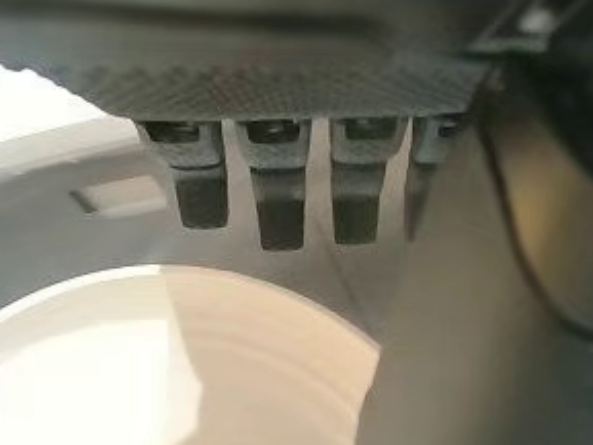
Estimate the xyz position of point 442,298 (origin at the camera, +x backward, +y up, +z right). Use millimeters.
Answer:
(-59, -7, 14)

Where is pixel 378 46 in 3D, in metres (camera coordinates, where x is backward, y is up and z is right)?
(-0.062, 0.017, 0.008)

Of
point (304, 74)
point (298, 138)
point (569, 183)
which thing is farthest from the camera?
point (298, 138)

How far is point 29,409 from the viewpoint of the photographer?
18.5cm

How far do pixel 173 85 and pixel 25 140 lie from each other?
0.798ft

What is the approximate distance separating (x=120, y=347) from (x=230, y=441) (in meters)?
0.044

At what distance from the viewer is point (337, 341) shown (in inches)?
6.29

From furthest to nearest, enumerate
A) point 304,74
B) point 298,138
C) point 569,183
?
point 298,138, point 304,74, point 569,183

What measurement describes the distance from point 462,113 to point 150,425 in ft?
0.490

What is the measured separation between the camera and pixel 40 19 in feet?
0.203

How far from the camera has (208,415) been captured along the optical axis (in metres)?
0.179

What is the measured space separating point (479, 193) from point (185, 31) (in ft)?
0.105

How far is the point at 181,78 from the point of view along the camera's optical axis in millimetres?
74

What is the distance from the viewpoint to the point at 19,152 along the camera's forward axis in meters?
0.297

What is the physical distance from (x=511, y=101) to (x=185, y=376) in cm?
14.9

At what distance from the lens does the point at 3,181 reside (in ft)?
1.014

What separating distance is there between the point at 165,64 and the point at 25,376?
0.148 metres

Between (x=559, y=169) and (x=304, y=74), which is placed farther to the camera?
(x=304, y=74)

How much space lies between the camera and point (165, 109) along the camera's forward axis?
8.5cm

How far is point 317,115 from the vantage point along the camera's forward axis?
83 mm

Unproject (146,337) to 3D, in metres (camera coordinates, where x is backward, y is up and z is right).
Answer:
(-0.185, -0.034, -0.044)

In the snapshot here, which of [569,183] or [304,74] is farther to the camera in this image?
[304,74]

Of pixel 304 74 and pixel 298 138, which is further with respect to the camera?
pixel 298 138
